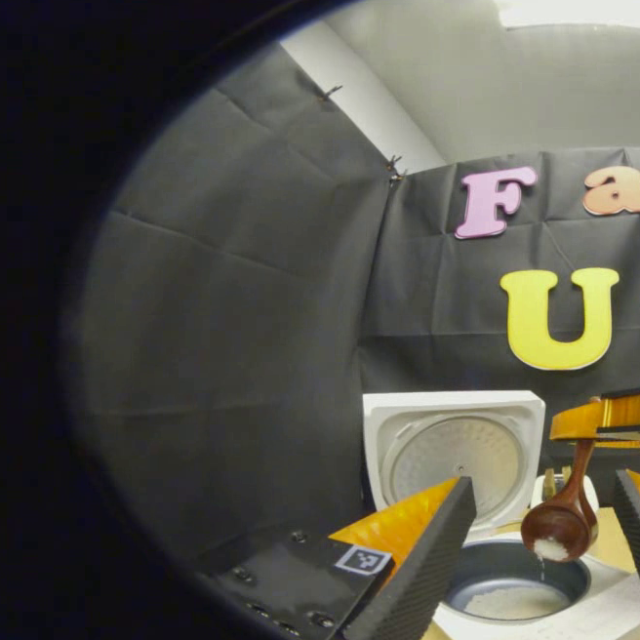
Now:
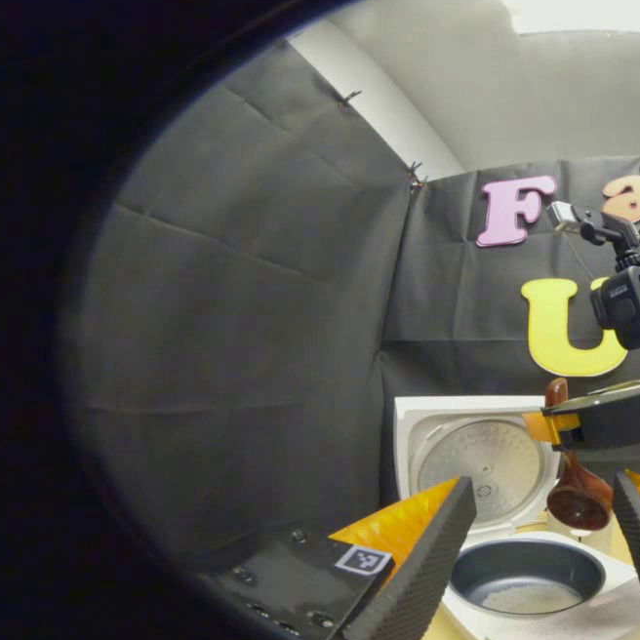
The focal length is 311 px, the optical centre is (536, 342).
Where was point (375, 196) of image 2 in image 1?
[353, 190]
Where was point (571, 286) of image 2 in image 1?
[551, 278]
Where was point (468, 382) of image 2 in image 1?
[448, 378]
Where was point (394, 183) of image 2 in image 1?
[373, 177]
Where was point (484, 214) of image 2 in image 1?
[463, 206]
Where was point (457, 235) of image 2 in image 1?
[435, 228]
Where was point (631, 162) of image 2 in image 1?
[614, 153]
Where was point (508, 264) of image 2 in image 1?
[488, 257]
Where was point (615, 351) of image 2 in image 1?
[597, 344]
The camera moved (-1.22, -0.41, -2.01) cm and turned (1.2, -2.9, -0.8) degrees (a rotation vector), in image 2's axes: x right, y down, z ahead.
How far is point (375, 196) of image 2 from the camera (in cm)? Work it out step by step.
In image 1: (353, 190)
Lens distortion: too large to triangulate
Estimated depth ~ 91.1 cm
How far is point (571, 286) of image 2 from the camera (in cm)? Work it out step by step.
In image 1: (551, 278)
Lens distortion: too large to triangulate
Estimated depth ~ 94.9 cm
